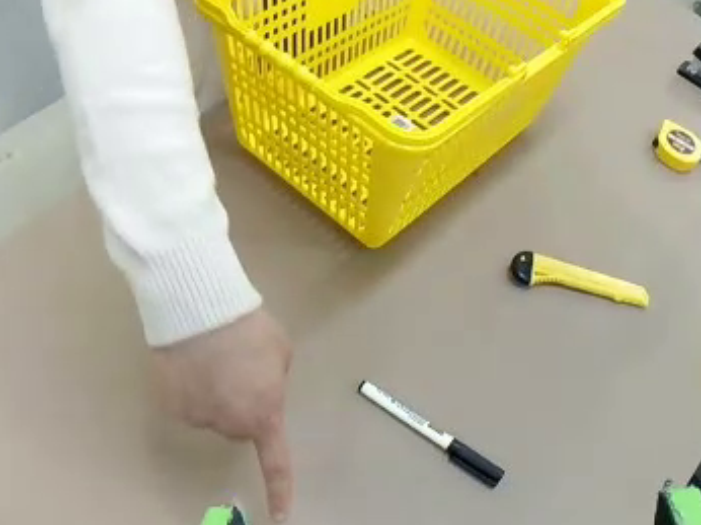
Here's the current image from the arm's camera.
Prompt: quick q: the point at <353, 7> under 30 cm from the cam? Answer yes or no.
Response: no

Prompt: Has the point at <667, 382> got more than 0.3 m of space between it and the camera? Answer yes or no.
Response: yes

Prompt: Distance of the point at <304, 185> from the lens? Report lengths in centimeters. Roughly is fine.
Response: 67 cm

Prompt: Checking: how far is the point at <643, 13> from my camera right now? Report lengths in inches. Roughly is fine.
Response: 39 in

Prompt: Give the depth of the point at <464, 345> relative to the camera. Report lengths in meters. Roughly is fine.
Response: 0.63 m

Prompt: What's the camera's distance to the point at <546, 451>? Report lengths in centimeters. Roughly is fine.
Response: 58 cm

